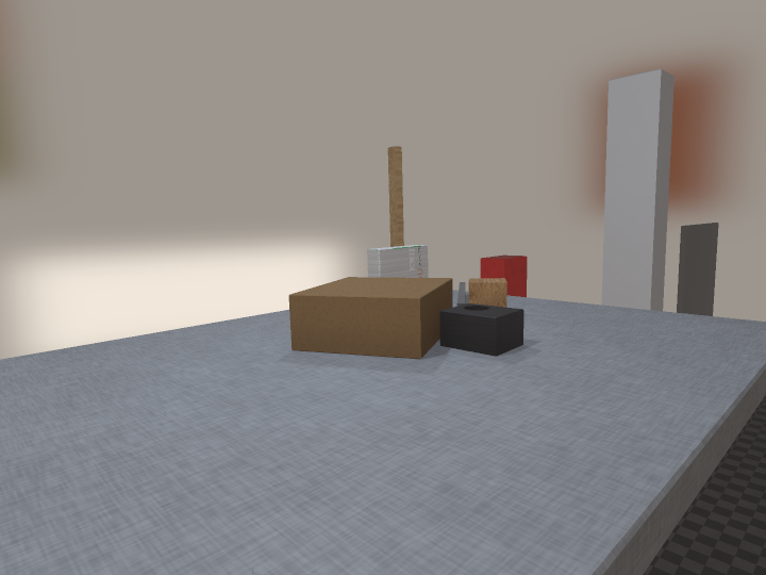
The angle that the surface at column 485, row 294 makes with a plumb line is 0°.
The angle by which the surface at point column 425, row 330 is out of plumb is 0°.
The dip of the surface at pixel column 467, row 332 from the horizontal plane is 90°.
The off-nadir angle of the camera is 82°.
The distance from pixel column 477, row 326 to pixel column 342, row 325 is 5 inches.
